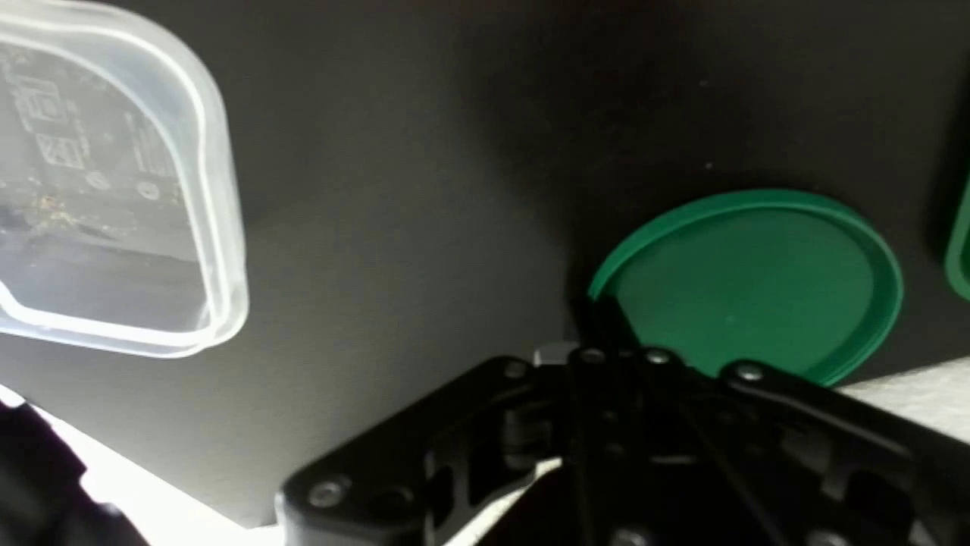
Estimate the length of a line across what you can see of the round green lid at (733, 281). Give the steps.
Real size ≈ 8.6 cm
Endpoints: (598, 271), (901, 294)
Apparent size = √((901 − 598)² + (294 − 271)²) = 304 px
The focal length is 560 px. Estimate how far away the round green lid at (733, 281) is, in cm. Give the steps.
Distance = focal length × real size / apparent size = 560 × 8.6 / 304 = 15.8 cm
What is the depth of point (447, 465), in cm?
9.9
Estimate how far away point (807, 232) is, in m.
0.15
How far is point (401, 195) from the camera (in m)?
0.15
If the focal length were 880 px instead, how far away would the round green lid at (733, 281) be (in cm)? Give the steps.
Distance = focal length × real size / apparent size = 880 × 8.6 / 304 = 24.9 cm
